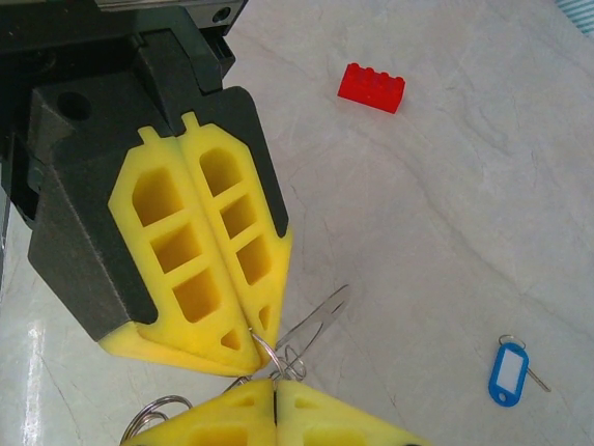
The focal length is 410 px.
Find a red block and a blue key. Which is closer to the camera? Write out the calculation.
Red block: pixel (372, 87), depth ≈ 41.5 cm
Blue key: pixel (507, 373), depth ≈ 29.4 cm
Depths: 29.4 < 41.5
Answer: blue key
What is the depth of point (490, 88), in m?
0.471
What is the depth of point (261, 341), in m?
0.103
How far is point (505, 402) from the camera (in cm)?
28.4
